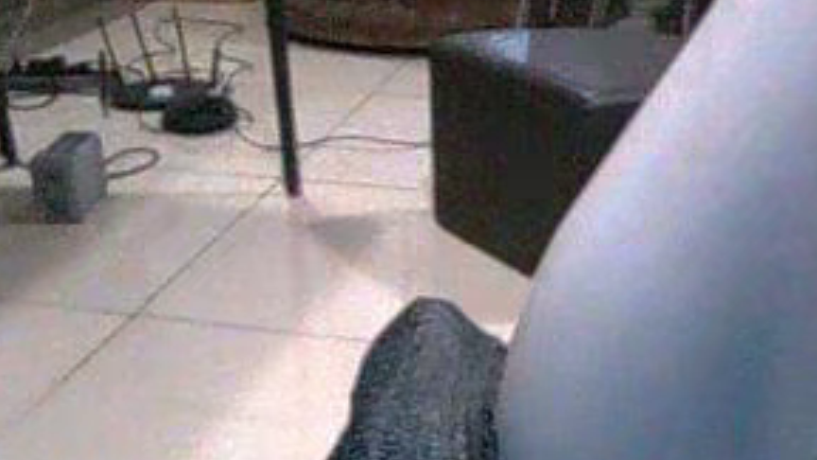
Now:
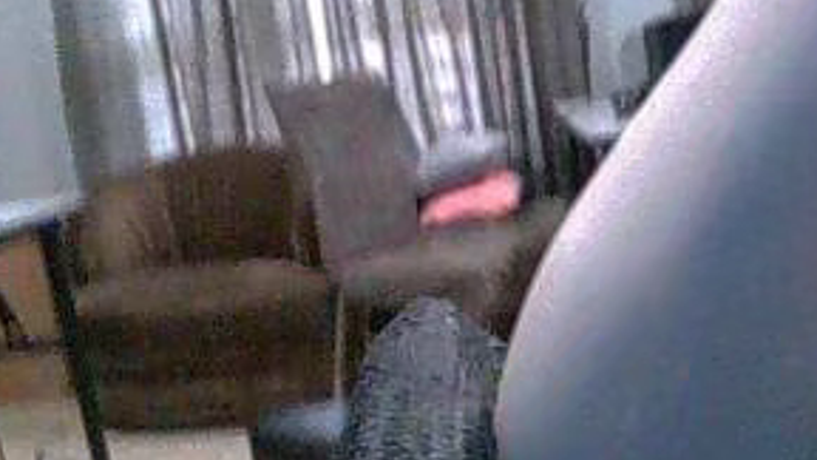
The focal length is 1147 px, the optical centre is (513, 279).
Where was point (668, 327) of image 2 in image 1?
moved
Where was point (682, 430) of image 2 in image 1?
moved
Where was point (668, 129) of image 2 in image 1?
moved
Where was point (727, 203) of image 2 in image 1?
moved
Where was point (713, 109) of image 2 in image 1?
moved
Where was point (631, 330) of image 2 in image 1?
moved
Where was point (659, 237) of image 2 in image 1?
moved
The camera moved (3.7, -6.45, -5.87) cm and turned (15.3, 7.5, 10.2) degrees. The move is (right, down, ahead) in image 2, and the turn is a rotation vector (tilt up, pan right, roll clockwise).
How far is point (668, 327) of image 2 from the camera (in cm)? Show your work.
Same point in image 1: it moved, so can't triangulate
Estimated depth: about 6.7 cm
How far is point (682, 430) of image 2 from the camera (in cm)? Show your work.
Same point in image 1: it moved, so can't triangulate
Estimated depth: about 6.7 cm
